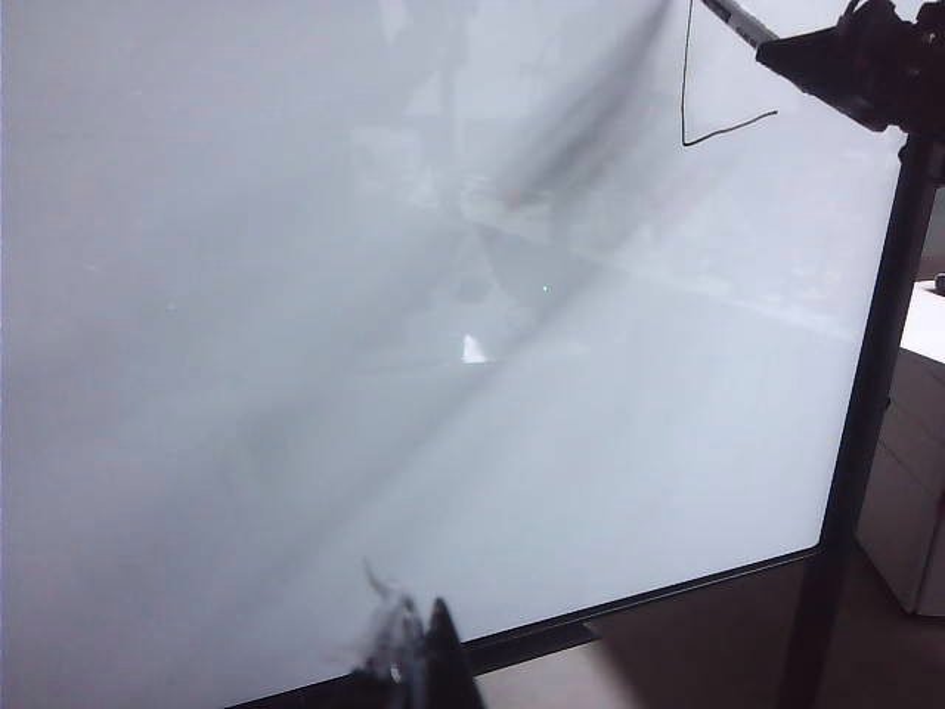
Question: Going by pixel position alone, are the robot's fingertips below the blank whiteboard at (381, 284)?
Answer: yes

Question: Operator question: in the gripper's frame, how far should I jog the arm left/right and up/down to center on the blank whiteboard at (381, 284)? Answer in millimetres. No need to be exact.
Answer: left: 69 millimeters; down: 108 millimeters

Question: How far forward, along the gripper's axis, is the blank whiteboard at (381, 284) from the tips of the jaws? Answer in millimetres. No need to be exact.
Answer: 379 millimeters

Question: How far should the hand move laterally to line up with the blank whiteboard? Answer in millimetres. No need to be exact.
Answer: left: 69 millimeters

